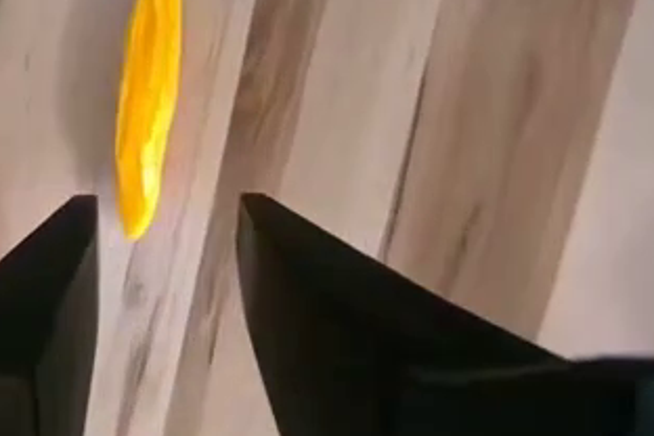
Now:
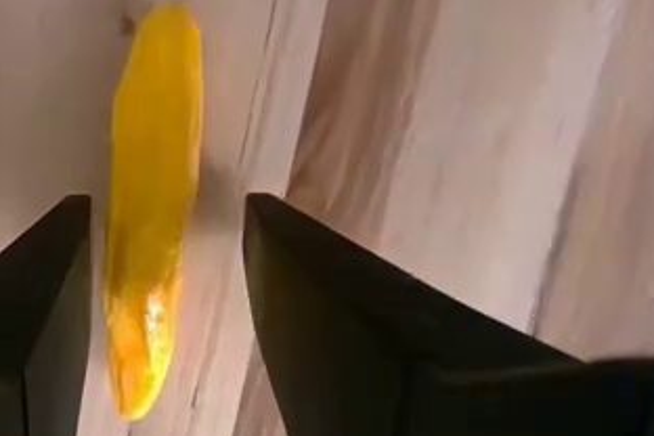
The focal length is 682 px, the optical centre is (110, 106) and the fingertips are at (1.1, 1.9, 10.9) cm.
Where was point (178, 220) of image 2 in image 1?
[165, 104]
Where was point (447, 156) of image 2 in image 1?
[339, 71]
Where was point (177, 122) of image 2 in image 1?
[165, 46]
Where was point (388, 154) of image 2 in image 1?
[301, 70]
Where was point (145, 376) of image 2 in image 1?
[141, 201]
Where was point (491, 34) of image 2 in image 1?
out of view
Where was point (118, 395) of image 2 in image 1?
[123, 221]
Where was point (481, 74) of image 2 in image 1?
[359, 21]
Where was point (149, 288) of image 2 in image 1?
[145, 142]
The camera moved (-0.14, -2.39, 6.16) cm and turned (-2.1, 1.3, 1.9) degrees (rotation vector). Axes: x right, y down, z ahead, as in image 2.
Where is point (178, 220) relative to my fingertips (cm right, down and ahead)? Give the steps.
Same point in image 1: (165, 104)
Lens distortion: small
Without the rotation = (165, 104) rotated by (2.1, -1.3, -1.9) degrees = (149, 77)
Shift in y = 77 - 220 = -143 px
Pixels from centre = 77 - 106 = -29 px
Depth = (focal length * move down - pixels from centre * move ahead) / shift = (682 * (-2.39) - (-29) * 6.16) / (-143) = (-1629.98 - (-178.64)) / (-143) = -1451.34 / (-143) = 10.1 cm
Right of the camera = (x - centre x) * depth / focal length = (178 - 110) * 10.1 / 682 = 1.0 cm
Down from the camera = (y - centre y) * depth / focal length = (220 - 106) * 10.1 / 682 = 1.7 cm
Offset = (right, down, depth) - fingertips = (1.0, 1.7, 10.1) - (1.1, 1.9, 10.9) = (-0.1, -0.2, -0.8) cm
Is that point where the fingertips would close? yes
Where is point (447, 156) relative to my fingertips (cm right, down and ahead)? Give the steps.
Same point in image 1: (339, 71)
Lens distortion: small
Without the rotation = (339, 71) rotated by (2.1, -1.3, -1.9) degrees = (321, 39)
Shift in x = 321 - 447 = -126 px
Pixels from centre = 321 - 110 = 211 px
Depth = (focal length * move right - pixels from centre * move ahead) / shift = (682 * (-0.14) - 211 * 6.16) / (-126) = (-95.48 - 1299.76) / (-126) = -1395.24 / (-126) = 11.1 cm
Right of the camera = (x - centre x) * depth / focal length = (447 - 110) * 11.1 / 682 = 5.5 cm
Down from the camera = (y - centre y) * depth / focal length = (156 - 106) * 11.1 / 682 = 0.8 cm
Offset = (right, down, depth) - fingertips = (5.5, 0.8, 11.1) - (1.1, 1.9, 10.9) = (4.4, -1.1, 0.2) cm
Is that point where the fingertips would close? maybe
